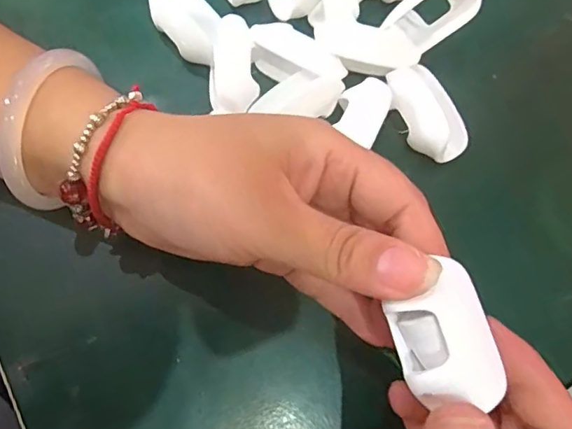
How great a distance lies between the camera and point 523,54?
0.948 feet

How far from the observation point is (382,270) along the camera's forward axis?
6.43 inches

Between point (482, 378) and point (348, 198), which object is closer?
point (482, 378)

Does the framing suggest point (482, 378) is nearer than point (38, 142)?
Yes

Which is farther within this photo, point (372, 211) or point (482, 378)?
point (372, 211)

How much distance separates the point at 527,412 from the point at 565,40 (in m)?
0.211

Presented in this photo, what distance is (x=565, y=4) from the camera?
0.975 feet

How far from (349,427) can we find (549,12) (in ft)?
0.791

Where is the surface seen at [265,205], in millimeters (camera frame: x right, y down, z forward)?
(-7, -3, 164)

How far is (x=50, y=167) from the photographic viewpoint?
0.196 m

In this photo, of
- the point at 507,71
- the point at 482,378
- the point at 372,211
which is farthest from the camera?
the point at 507,71

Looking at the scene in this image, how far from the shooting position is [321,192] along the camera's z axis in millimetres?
185

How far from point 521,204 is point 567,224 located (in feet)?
0.077

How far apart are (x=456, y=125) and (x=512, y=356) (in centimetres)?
12.7

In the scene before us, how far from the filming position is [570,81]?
0.957 ft

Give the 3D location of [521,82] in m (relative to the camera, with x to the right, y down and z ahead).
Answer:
(0.122, -0.071, 0.286)

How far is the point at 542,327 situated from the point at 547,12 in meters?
0.167

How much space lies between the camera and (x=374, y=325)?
0.676 feet

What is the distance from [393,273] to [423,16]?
16.4 cm

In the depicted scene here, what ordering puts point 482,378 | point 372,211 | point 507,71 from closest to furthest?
point 482,378 → point 372,211 → point 507,71

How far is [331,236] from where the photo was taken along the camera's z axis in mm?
166

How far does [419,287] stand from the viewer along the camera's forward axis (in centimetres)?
15.8

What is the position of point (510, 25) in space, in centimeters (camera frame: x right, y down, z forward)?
(11.9, -10.3, 29.0)
